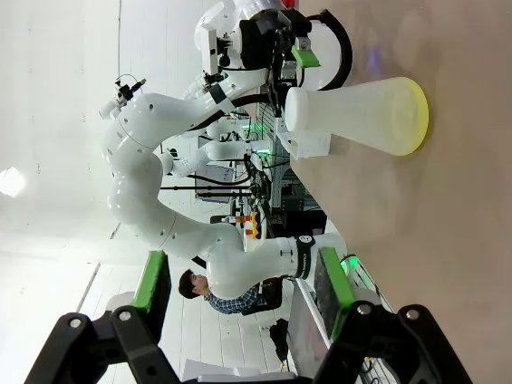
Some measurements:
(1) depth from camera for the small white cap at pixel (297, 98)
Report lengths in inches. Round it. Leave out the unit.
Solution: 14
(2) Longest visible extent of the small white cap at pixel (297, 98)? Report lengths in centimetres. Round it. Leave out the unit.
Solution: 5
